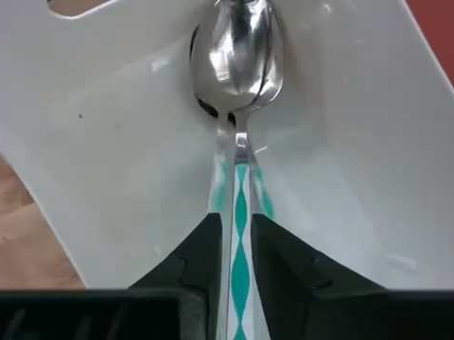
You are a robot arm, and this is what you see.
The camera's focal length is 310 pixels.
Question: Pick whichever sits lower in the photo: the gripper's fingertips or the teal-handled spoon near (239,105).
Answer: the gripper's fingertips

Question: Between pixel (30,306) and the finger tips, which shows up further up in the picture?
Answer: the finger tips

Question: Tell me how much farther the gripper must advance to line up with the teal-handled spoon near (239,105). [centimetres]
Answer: roughly 4.6 cm

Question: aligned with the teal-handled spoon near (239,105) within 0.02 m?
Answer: no

